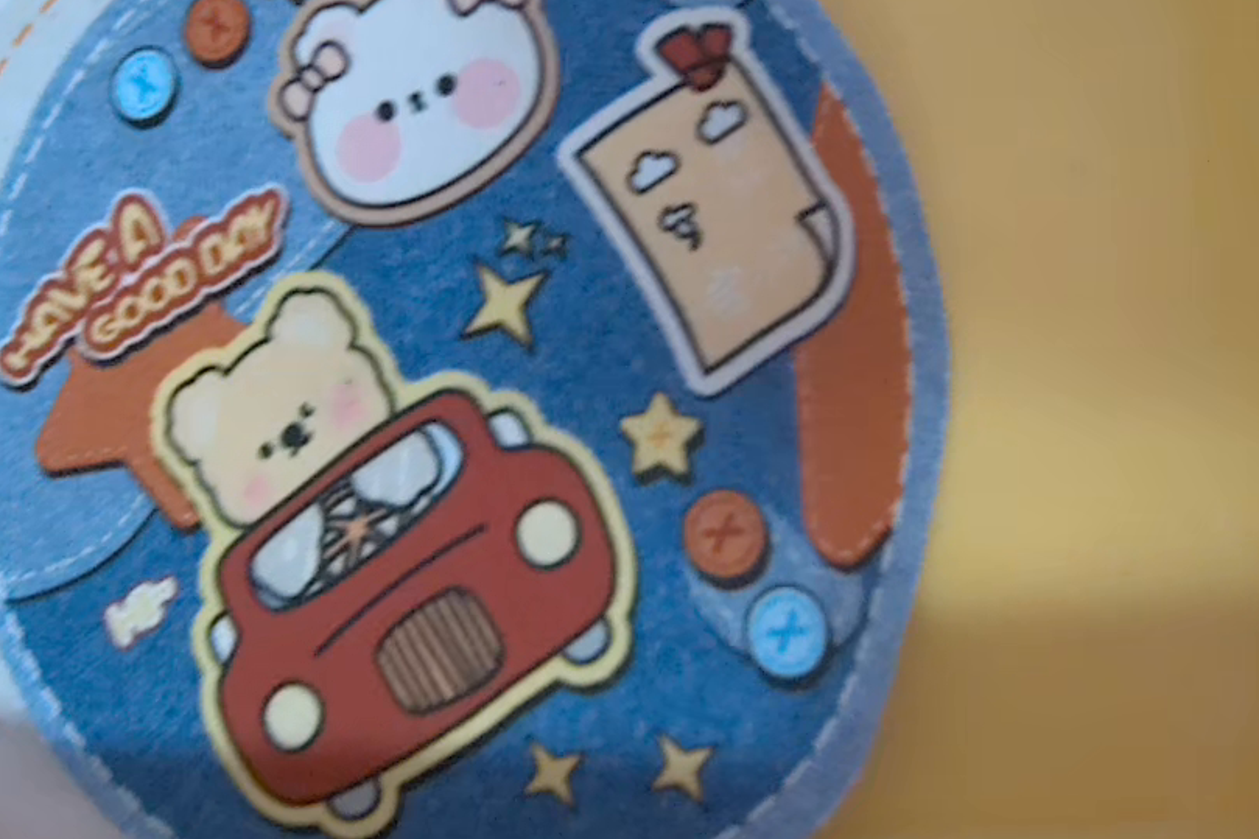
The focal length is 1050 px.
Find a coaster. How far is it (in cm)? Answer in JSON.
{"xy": [431, 391], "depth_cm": 17.8}
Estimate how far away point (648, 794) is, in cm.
16.6
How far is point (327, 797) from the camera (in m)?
0.17
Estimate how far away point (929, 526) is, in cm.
17.9
